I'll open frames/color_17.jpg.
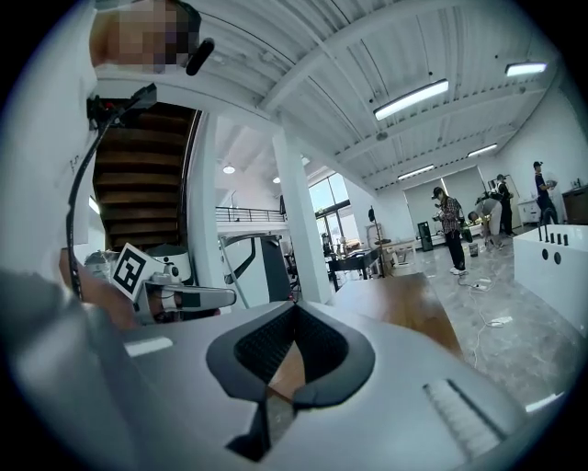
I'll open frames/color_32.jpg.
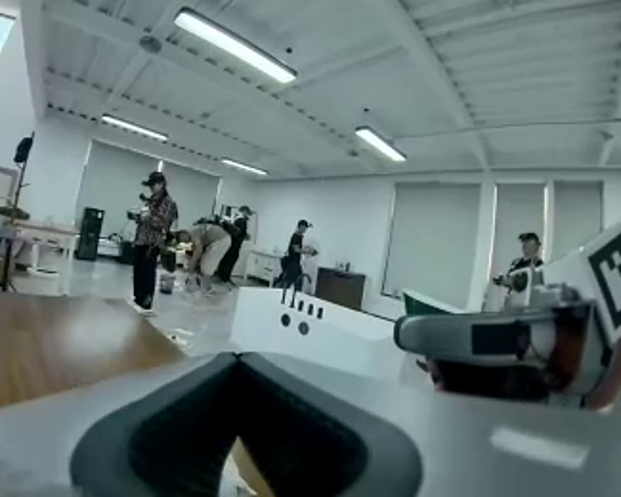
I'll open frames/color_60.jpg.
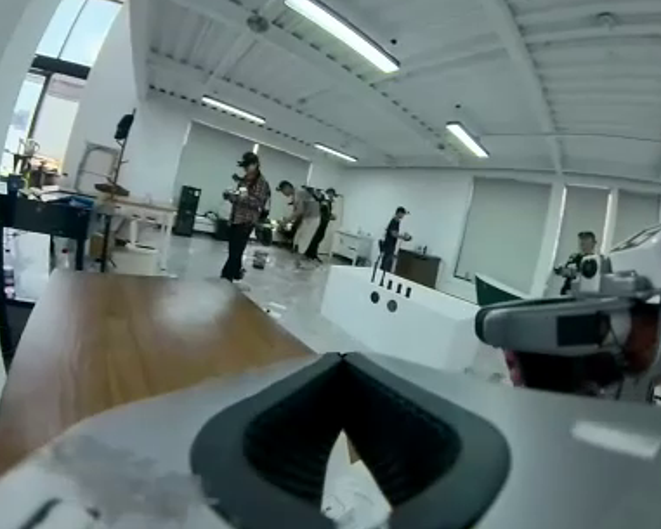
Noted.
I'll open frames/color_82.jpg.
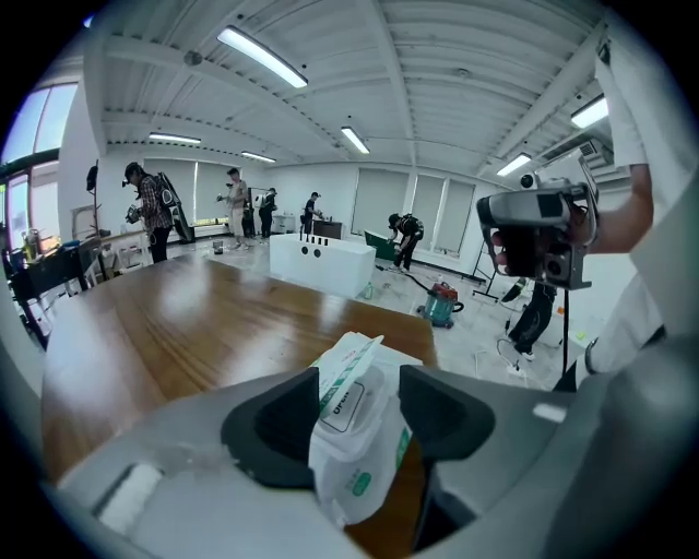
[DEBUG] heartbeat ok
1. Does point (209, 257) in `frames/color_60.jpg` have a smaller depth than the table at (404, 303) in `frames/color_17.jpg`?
no
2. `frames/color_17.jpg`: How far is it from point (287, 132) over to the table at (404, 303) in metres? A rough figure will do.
around 2.0 meters
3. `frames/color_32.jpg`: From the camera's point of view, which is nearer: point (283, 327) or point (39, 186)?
point (283, 327)
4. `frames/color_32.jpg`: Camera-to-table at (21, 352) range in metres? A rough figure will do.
around 0.4 meters
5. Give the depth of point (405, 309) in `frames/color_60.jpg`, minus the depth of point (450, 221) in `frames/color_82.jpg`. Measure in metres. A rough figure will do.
-1.8 meters
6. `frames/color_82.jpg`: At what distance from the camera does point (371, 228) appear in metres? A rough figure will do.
around 4.8 meters
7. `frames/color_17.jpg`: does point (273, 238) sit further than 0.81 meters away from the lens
yes
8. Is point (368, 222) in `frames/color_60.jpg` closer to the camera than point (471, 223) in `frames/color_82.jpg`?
no
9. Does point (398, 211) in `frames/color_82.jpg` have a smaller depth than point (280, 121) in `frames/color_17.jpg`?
no
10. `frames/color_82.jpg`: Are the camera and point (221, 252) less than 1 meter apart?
no
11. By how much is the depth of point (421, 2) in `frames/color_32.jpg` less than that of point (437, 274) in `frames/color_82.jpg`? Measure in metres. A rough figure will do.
2.1 meters
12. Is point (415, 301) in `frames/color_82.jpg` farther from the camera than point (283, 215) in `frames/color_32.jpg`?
no
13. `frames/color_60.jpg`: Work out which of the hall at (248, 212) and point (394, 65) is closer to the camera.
point (394, 65)
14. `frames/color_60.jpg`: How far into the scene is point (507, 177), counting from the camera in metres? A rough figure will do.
around 3.9 meters
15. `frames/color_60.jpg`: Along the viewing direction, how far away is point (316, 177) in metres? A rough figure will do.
around 4.6 meters
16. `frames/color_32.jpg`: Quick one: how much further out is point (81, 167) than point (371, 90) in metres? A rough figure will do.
around 0.9 meters
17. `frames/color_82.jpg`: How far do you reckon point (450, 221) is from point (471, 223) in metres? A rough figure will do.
around 0.6 meters
